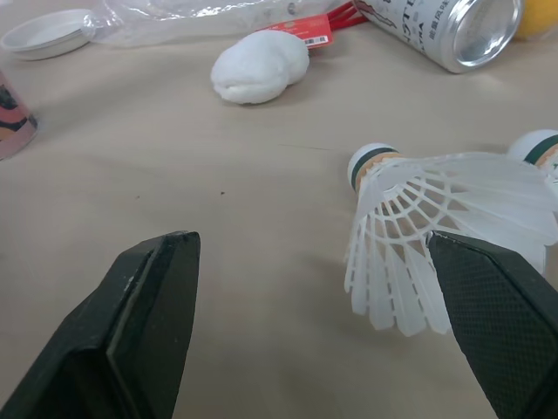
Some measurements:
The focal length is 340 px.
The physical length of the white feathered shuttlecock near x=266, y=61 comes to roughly 6.8 centimeters.
